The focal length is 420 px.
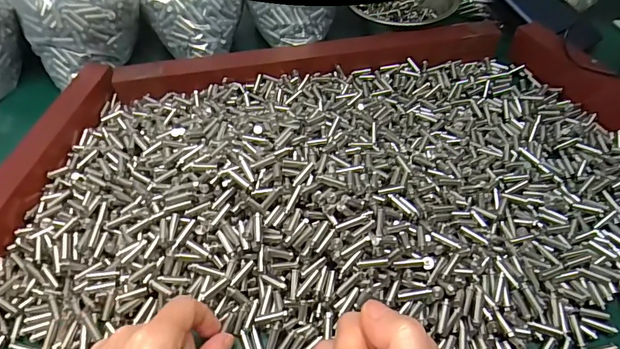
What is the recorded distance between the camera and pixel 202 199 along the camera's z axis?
29.3 cm

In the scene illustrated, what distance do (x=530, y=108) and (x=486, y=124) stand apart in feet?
0.158

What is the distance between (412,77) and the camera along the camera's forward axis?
1.422 ft

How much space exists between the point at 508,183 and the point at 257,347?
9.13 inches

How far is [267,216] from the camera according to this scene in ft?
0.946

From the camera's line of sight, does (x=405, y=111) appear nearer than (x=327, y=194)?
No

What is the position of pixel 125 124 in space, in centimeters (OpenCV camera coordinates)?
(-16.4, -4.5, 37.5)

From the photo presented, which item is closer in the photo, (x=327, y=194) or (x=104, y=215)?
(x=327, y=194)

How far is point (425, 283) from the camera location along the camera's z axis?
27.2 centimetres

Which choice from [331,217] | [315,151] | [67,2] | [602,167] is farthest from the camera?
[67,2]

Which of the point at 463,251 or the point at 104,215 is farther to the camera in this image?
the point at 104,215

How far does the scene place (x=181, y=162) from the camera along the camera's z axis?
12.51 inches

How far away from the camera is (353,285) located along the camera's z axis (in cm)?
26.7

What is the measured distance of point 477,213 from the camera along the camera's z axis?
12.50 inches

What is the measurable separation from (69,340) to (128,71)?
0.254 meters

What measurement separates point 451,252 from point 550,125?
19.1 centimetres

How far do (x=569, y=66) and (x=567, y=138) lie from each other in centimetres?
9.1

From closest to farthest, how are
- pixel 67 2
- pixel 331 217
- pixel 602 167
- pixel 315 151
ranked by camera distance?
pixel 331 217 → pixel 315 151 → pixel 602 167 → pixel 67 2

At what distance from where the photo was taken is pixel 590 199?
0.333 meters

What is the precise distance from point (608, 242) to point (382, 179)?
170mm

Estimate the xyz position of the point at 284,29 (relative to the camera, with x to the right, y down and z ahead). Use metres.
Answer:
(-0.027, -0.157, 0.453)

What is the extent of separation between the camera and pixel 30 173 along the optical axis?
33.9cm

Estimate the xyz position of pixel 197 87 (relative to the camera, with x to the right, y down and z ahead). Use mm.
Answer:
(-113, -87, 419)
